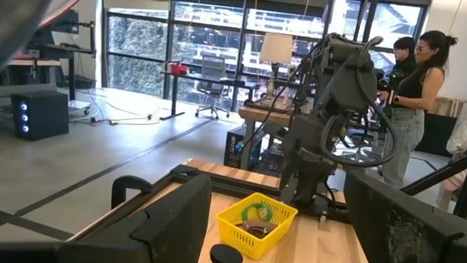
Measured from the camera, the yellow bin near (253, 246) is 49.4 cm away.
The lateral and vertical move bringing the gripper in line with the yellow bin near (253, 246) is 1.7 cm left and 30.0 cm down.
